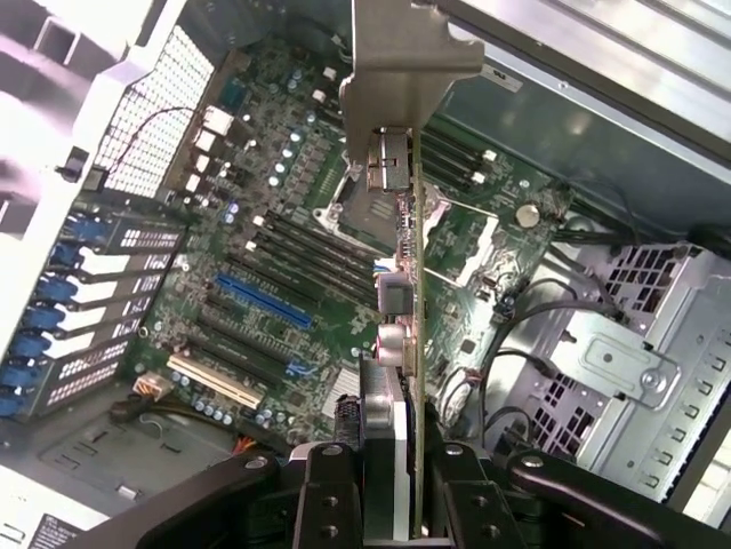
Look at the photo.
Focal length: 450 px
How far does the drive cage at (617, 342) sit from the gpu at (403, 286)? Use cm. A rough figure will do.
24
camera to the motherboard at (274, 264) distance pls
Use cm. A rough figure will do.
39
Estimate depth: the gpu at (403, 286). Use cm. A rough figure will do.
13
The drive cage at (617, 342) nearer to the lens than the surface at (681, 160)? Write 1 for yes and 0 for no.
0
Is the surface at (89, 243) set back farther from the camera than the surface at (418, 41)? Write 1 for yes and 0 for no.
1
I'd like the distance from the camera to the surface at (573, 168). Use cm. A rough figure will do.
34
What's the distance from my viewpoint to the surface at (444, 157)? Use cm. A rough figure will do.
38
